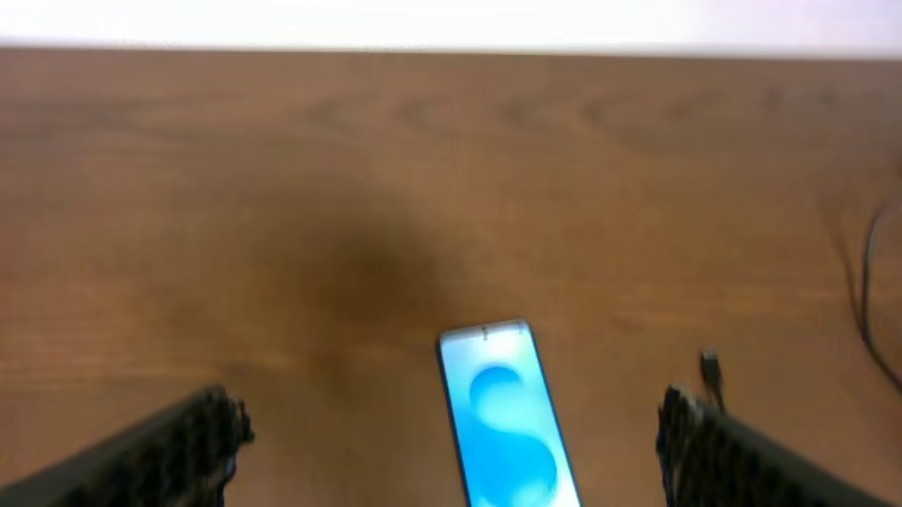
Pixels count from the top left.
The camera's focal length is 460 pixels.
Is the phone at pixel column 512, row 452 leftward or rightward of the gripper? Answer in a sentence. Answer: That's right.
what's the forward distance to the phone from the fingertips along the gripper's axis
Answer in mm. Tell me briefly. Answer: Looks like 152 millimetres.
